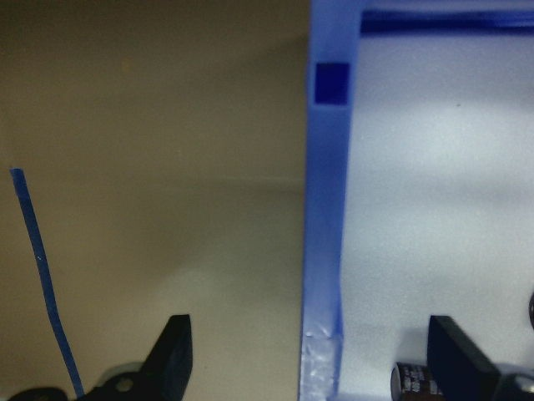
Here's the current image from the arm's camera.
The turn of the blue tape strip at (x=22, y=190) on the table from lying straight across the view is 88 degrees.
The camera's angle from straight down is 23 degrees.
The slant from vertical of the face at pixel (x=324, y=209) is 87 degrees.
